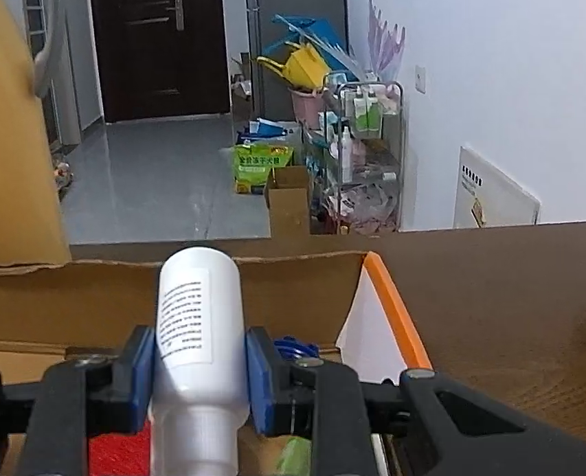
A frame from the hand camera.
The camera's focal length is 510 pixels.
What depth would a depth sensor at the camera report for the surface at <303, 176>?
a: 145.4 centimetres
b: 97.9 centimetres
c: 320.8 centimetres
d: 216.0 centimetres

d

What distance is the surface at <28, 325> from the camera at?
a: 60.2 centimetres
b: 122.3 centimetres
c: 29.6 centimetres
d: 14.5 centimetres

c

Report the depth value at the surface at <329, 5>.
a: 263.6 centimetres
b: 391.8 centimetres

a

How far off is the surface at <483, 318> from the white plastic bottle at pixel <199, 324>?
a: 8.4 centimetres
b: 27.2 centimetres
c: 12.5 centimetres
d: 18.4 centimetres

b

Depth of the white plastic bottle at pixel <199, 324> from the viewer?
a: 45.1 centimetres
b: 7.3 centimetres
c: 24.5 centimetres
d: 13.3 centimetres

d

